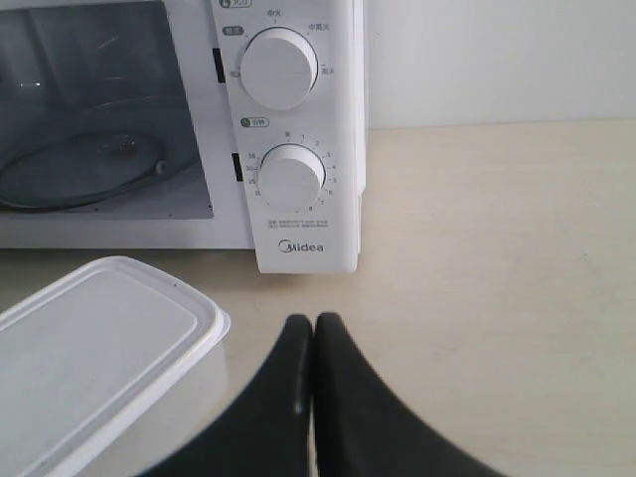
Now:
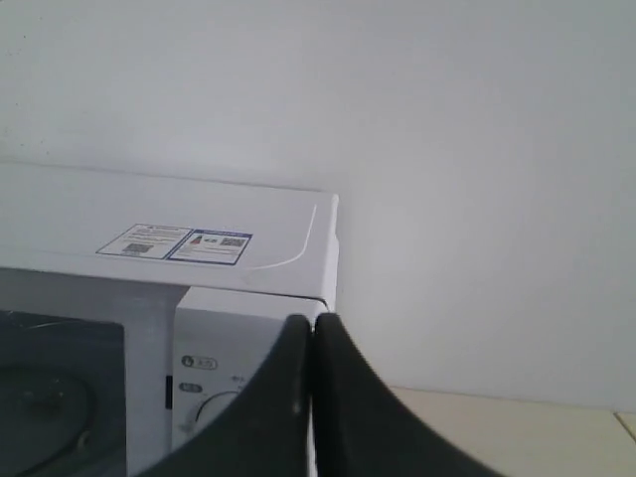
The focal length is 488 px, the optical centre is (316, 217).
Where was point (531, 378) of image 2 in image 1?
[574, 89]
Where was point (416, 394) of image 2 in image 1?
[459, 127]
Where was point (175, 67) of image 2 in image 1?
out of view
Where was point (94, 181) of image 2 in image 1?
out of view
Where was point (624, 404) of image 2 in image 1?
out of view
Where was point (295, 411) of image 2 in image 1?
on the gripper
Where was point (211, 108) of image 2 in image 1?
out of view
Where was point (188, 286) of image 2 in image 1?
out of view
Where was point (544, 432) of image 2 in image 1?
[586, 137]
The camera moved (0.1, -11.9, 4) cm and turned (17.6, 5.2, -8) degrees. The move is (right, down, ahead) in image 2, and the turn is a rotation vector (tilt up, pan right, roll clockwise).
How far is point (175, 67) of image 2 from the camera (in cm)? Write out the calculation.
In image 1: out of view, so can't triangulate
Estimated depth ≈ 52.5 cm
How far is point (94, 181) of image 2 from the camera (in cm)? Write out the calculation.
In image 1: out of view, so can't triangulate
Estimated depth ≈ 51.8 cm
